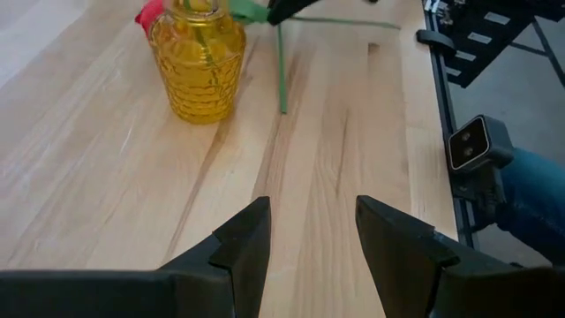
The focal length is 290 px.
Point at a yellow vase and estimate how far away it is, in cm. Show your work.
Position in the image: (199, 61)
Opposite edges: (156, 62), (242, 62)
Apparent size = 242 - 156 = 86 px
True size ≈ 6.4 cm
Distance = focal length × true size / apparent size = 290 × 6.4 / 86 = 21.6 cm
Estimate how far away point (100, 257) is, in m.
0.19
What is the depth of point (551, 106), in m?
1.97
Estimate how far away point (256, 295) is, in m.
0.09
